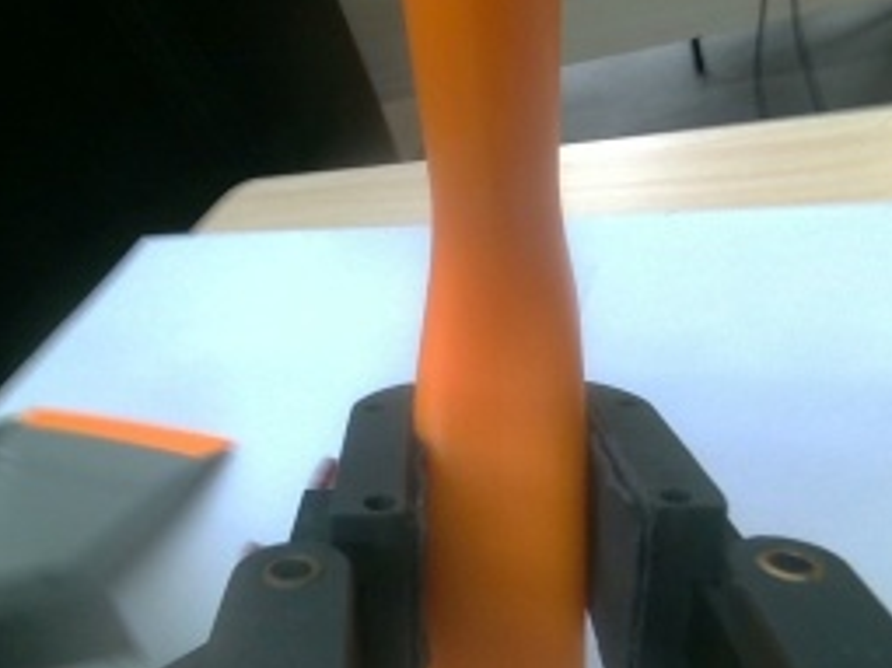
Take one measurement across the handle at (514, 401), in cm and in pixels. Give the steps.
Real size: about 2.0 cm
Edges: (414, 403), (582, 400)
Size in pixels = sqrt((582 - 414)^2 + (403 - 400)^2) = 168 px
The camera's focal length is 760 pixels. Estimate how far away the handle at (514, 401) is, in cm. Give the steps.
Distance from the camera = focal length * real size / size in pixels = 760 * 2.0 / 168 = 9.0 cm
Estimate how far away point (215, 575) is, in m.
0.30
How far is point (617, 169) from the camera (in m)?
0.41
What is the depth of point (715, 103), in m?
1.58
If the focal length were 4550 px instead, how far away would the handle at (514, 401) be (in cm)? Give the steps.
Distance from the camera = focal length * real size / size in pixels = 4550 * 2.0 / 168 = 54.2 cm
